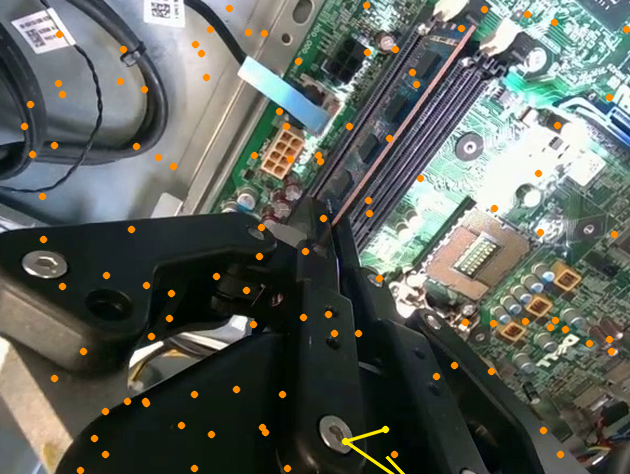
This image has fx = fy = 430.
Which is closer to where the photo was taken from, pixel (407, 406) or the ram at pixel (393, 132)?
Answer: pixel (407, 406)
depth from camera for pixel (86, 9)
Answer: about 5.7 inches
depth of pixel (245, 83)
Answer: about 6.8 inches
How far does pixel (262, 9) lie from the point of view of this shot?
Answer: about 6.4 inches
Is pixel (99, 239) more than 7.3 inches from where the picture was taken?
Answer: no
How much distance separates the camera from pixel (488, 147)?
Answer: about 7.1 inches
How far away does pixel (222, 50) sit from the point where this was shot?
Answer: about 6.7 inches
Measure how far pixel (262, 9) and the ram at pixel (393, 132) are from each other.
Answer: about 2.7 inches
